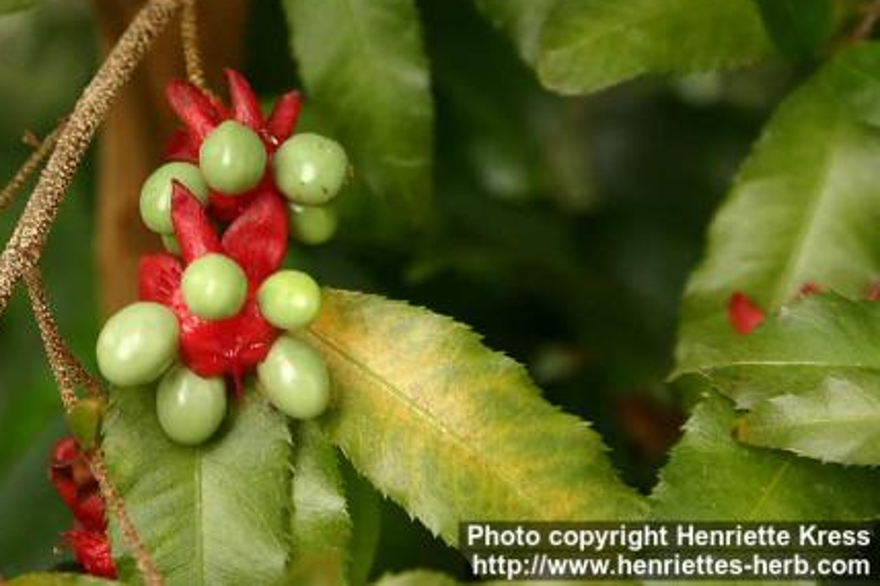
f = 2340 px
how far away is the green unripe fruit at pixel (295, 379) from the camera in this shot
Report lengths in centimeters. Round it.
24
